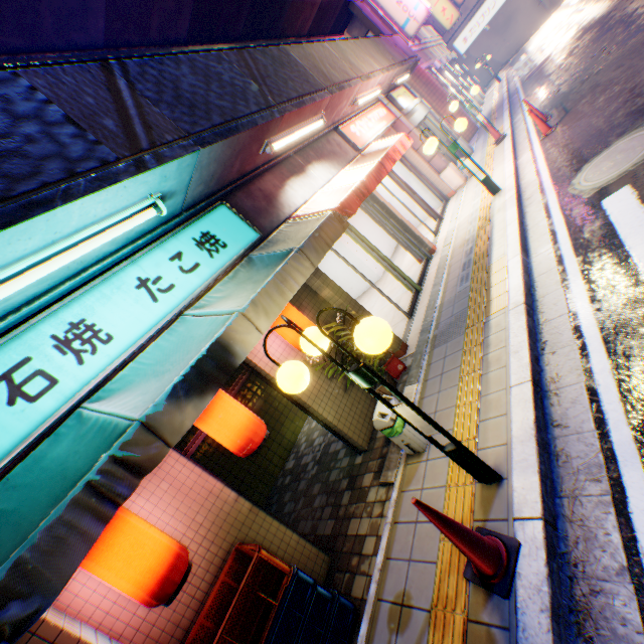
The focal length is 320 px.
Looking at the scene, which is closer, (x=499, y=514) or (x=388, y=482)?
(x=499, y=514)

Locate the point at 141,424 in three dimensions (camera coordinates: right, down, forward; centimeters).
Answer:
(-127, 72, 227)

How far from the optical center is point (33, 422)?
98.6 inches

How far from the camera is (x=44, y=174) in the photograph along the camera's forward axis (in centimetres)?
242

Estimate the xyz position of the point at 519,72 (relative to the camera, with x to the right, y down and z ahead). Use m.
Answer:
(12.64, -15.92, 20.58)

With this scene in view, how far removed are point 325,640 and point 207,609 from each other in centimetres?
113

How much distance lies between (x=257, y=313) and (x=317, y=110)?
15.9 ft

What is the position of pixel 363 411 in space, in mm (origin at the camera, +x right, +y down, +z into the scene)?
(688, 1468, 5309)

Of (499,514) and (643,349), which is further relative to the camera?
(643,349)

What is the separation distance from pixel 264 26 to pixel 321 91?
4.45 m

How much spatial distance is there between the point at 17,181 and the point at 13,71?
1230mm

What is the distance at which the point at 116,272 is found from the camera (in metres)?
3.39

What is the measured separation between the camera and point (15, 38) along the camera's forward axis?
4.22 m

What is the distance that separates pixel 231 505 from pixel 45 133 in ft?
12.9

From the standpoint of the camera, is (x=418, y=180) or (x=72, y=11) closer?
(x=72, y=11)

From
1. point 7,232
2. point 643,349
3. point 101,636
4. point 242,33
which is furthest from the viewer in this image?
point 242,33

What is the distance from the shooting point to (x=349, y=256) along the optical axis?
39.3ft

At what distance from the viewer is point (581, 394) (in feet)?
9.90

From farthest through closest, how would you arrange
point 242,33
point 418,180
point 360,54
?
point 418,180 → point 360,54 → point 242,33

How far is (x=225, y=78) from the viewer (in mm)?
4414

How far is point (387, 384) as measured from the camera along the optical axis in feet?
8.71

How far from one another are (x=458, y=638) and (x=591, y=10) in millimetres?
24494

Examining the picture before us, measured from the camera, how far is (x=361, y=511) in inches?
163
